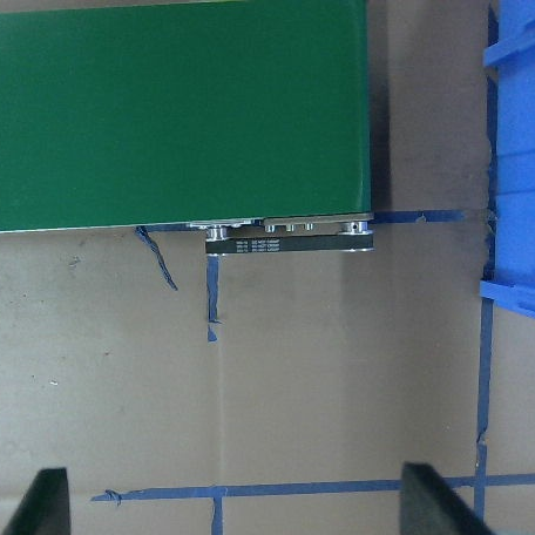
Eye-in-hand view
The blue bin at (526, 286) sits thirty-four centimetres from the gripper's fingertips.
